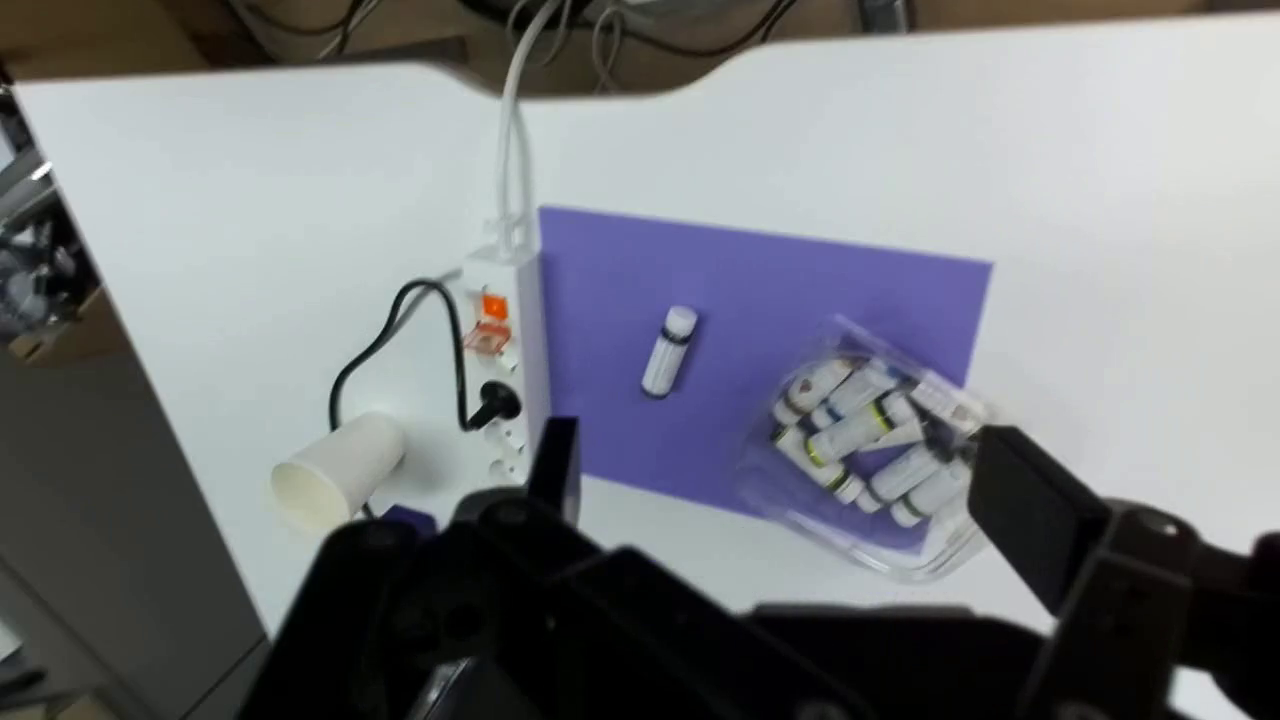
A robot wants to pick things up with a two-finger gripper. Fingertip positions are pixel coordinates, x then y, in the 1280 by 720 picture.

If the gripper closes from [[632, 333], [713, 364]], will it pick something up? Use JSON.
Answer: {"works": true}

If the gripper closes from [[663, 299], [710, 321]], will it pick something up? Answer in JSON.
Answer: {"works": true}

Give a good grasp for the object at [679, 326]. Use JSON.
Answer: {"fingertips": [[648, 336], [698, 359]]}

